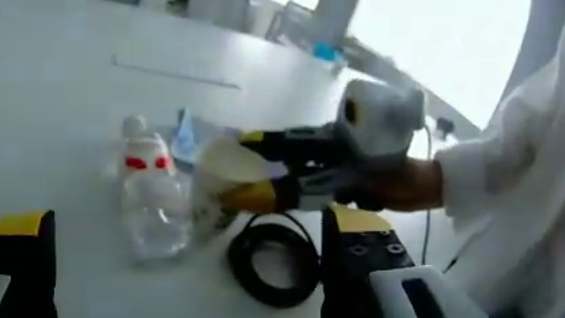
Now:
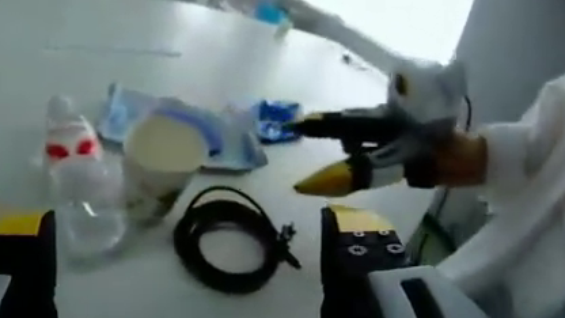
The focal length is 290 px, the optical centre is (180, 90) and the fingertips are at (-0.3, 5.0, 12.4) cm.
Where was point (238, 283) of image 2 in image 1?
[281, 298]
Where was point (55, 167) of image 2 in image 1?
[131, 177]
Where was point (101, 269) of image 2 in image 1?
[158, 273]
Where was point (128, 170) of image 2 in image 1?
[196, 188]
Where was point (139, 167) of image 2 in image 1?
[210, 184]
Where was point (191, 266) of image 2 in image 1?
[240, 278]
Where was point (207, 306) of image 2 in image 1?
[250, 317]
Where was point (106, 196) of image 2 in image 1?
[176, 207]
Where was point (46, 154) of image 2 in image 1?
[124, 165]
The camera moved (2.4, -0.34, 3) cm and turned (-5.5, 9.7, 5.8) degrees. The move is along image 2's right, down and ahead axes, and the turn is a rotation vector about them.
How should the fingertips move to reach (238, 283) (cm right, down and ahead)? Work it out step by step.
Match in image 1: (281, 298)
Lens distortion: too large to triangulate
Depth ≈ 20.1 cm
Right of the camera ≈ 4.9 cm
Down from the camera ≈ 16.2 cm
Offset = (right, down, depth) − fingertips = (4.9, 16.2, 20.1) − (-0.3, 5.0, 12.4) = (5.2, 11.2, 7.7) cm
If I closed now, would that point be between the fingertips? no
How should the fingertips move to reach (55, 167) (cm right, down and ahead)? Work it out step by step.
Match in image 1: (131, 177)
Lens distortion: too large to triangulate
Depth ≈ 21.7 cm
Right of the camera ≈ -10.4 cm
Down from the camera ≈ 6.4 cm
Offset = (right, down, depth) − fingertips = (-10.4, 6.4, 21.7) − (-0.3, 5.0, 12.4) = (-10.1, 1.4, 9.3) cm
If I closed now, would that point be between the fingertips? no
